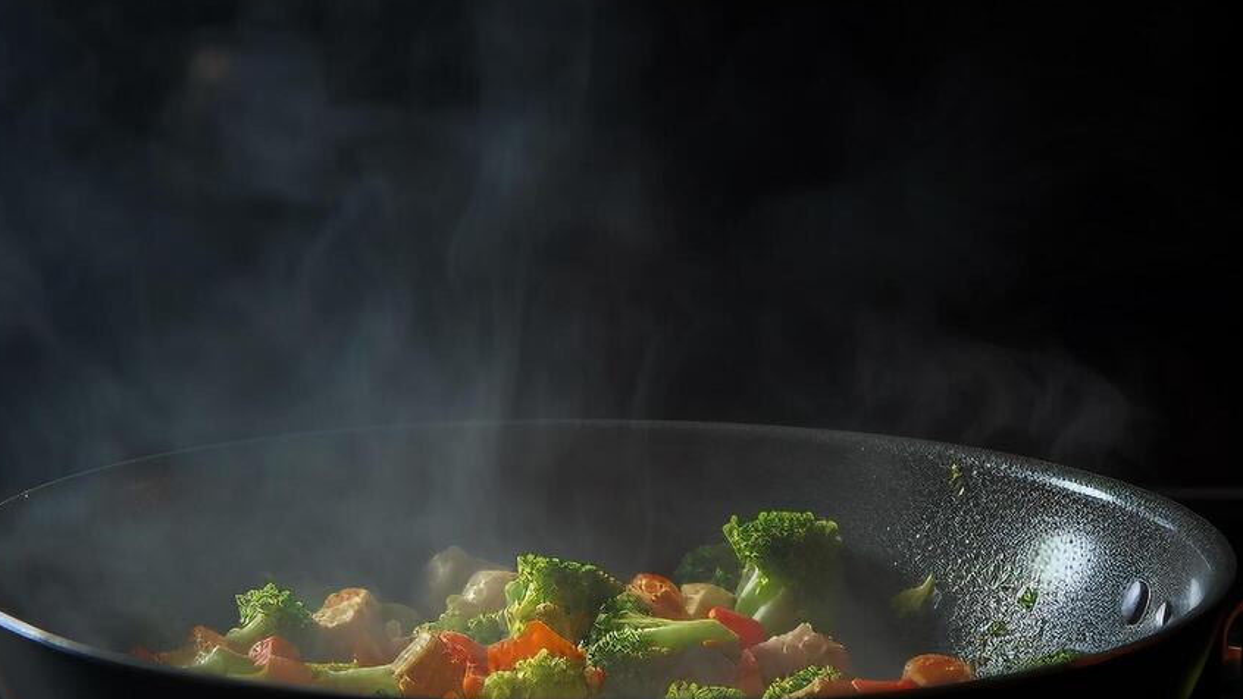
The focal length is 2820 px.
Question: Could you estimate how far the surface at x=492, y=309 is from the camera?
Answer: Around 971 millimetres.

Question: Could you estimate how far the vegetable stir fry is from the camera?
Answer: Around 775 millimetres.

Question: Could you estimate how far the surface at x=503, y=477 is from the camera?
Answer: Around 836 millimetres.

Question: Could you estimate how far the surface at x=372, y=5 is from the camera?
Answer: Around 938 millimetres.

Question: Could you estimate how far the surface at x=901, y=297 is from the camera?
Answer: Around 970 millimetres.

